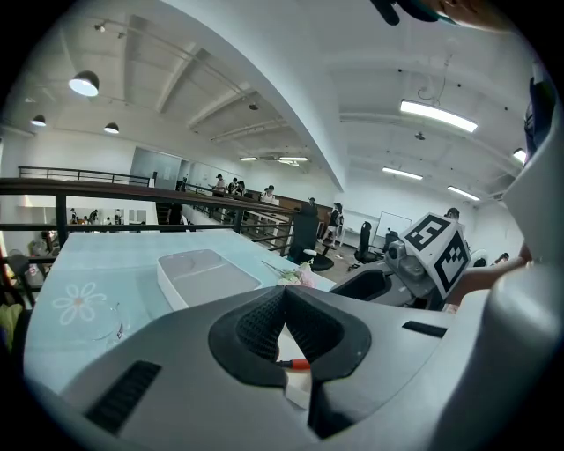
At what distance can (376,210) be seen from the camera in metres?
4.86

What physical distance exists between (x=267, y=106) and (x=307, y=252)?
402.3 centimetres

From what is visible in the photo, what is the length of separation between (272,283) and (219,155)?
24.388 ft

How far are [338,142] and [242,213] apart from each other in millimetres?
3471

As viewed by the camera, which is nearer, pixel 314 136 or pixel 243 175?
pixel 314 136

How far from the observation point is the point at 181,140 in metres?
4.43

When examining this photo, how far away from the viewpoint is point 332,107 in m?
2.31

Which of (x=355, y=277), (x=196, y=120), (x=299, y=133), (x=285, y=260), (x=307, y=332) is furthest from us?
(x=196, y=120)

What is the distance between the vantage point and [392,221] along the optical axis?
14.762ft

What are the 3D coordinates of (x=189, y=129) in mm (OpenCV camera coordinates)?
(-4186, -4261, 4515)

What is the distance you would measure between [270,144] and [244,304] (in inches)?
249.54

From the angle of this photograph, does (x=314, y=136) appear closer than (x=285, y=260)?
No

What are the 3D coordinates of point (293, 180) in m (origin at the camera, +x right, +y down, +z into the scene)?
(0.473, -2.075, 6.165)

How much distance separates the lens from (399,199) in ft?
14.44

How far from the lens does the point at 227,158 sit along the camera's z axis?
616.1 cm

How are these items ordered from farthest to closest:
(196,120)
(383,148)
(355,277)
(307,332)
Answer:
(196,120), (383,148), (355,277), (307,332)

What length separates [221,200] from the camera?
3.427ft

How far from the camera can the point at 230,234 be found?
0.96 meters

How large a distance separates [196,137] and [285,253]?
6.59m

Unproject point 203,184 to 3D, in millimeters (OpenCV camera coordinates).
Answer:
(-3799, -1860, 5657)

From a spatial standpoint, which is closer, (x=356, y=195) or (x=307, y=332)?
(x=307, y=332)

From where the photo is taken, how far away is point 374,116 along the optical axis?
2.32 m

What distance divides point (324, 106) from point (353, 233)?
467.6 cm
